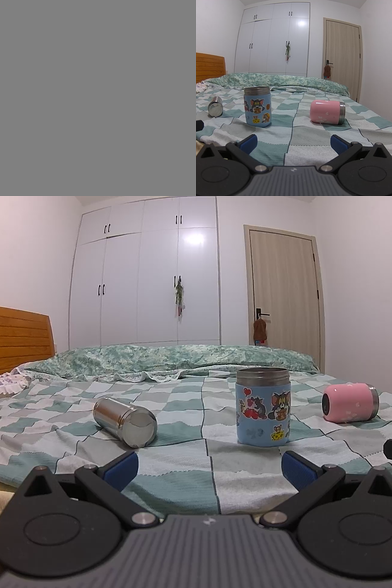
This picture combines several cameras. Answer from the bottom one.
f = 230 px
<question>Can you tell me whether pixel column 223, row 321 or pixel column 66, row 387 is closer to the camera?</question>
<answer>Pixel column 66, row 387</answer>
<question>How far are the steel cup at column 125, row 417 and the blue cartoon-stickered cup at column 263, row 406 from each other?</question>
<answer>Roughly 20 centimeters</answer>
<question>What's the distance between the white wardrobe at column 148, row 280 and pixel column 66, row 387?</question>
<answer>Roughly 177 centimeters</answer>
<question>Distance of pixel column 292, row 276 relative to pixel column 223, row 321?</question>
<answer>Roughly 101 centimeters</answer>
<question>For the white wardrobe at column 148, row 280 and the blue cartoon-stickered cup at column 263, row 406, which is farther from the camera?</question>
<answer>The white wardrobe</answer>
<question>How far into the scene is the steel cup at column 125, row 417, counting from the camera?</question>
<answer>Roughly 32 centimeters</answer>
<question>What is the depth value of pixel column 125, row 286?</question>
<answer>Roughly 220 centimeters</answer>
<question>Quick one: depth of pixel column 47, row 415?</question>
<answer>Roughly 52 centimeters</answer>
